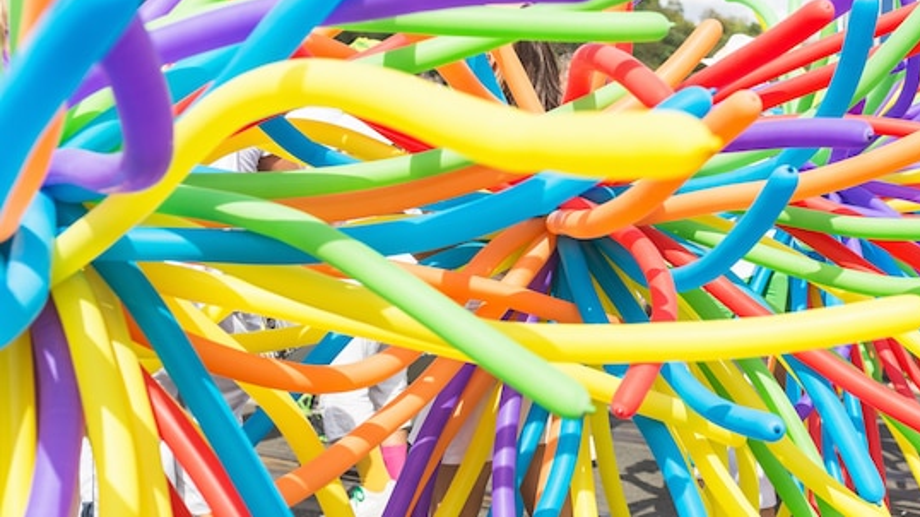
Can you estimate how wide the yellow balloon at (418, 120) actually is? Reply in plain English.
Around 0.06 m, I'd say.

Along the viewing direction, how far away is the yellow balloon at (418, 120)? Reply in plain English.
It's roughly 1.63 m from the lens.

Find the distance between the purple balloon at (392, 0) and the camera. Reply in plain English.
The purple balloon at (392, 0) sits about 1.73 m away.

